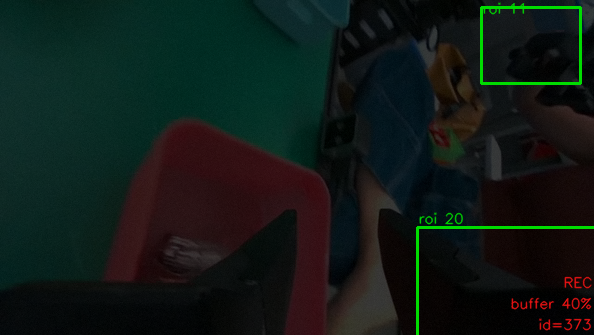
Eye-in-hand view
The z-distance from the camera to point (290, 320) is 8.2 inches.
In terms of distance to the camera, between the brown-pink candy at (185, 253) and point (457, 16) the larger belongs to point (457, 16).
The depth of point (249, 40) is 11.7 inches.
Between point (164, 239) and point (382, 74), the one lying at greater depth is point (382, 74).
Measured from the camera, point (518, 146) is 74.9 inches away.
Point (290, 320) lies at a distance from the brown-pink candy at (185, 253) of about 3.4 inches.
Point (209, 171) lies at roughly 8.4 inches from the camera.
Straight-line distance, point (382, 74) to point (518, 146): 74.7 inches.
